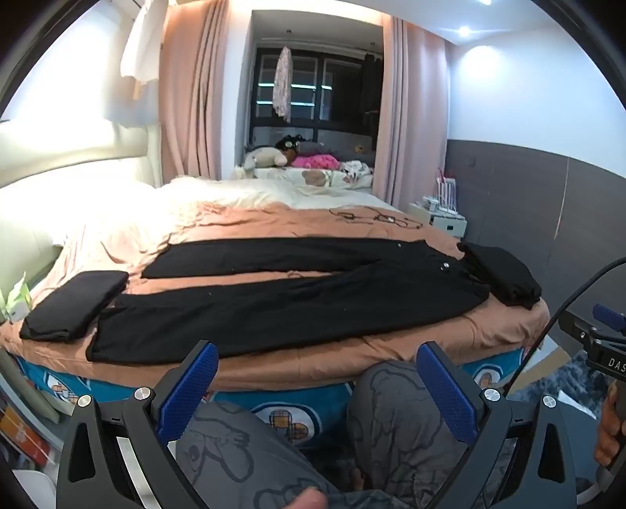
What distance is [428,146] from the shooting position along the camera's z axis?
166.9 centimetres

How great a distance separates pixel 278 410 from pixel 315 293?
0.24 m

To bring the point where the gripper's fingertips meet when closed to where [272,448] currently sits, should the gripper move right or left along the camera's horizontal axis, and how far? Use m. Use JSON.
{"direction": "left", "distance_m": 0.046}

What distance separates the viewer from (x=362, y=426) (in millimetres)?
275

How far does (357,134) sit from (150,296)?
8.942 feet

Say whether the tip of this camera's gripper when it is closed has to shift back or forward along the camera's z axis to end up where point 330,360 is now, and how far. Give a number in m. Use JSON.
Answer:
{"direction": "forward", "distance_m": 0.206}

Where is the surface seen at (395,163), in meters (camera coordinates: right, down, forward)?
(0.646, -0.854, 1.702)

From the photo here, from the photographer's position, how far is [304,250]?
71.5 centimetres

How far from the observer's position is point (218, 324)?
380 millimetres

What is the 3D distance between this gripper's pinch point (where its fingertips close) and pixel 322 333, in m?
0.24

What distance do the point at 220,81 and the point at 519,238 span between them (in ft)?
7.44

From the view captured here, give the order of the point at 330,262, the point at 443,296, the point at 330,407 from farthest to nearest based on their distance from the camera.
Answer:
the point at 330,262 > the point at 443,296 > the point at 330,407

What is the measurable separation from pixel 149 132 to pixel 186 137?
31.5 cm

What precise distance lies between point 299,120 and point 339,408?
267.5 centimetres

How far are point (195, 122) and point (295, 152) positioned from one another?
38.44 inches

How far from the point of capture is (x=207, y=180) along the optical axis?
1.46m

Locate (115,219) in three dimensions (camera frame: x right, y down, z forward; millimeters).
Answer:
(-736, -194, 648)

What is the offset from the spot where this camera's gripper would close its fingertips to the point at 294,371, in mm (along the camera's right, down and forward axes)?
(-29, 108, 194)

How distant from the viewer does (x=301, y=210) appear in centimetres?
111.6

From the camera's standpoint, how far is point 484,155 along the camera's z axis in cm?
139.1

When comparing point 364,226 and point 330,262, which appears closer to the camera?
point 330,262

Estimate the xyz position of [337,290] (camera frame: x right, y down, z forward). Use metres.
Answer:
(0.048, 0.039, 0.492)

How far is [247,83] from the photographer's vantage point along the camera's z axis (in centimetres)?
148.5

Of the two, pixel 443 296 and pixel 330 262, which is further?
pixel 330 262

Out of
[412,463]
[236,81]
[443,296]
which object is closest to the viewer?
[412,463]

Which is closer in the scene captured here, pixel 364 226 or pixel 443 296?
pixel 443 296

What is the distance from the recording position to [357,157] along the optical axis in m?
1.97
